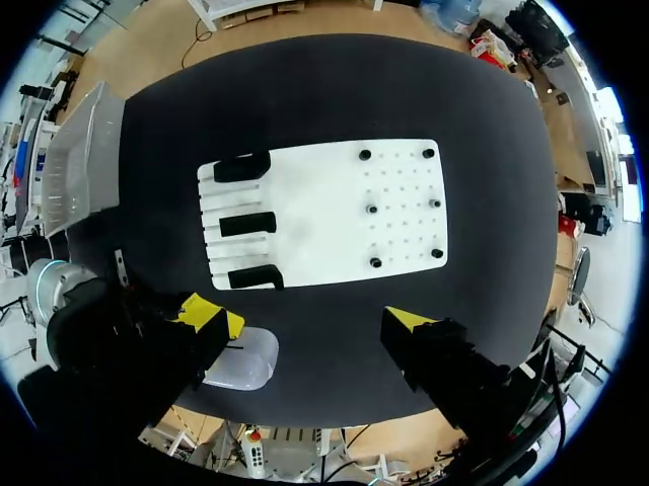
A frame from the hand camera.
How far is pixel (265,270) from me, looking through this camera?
0.222 m
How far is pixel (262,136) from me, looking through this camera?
0.230 m
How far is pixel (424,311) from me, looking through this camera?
0.249 m
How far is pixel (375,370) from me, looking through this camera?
0.266 m
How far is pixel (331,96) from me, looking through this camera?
0.219 m
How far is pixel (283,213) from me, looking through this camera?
0.233 m
